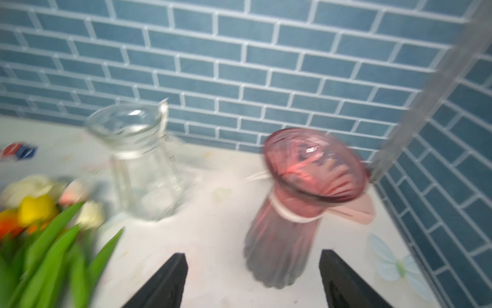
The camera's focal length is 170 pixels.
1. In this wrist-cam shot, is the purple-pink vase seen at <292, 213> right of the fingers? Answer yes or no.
yes
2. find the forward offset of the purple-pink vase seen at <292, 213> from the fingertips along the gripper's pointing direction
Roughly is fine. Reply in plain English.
Measured along the approach axis, the fingertips are short of the purple-pink vase seen at <292, 213> by 8 cm.
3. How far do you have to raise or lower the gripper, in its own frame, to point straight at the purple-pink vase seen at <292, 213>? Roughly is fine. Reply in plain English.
The up/down offset of the purple-pink vase seen at <292, 213> from the tool axis, in the tool frame, is 4 cm down.
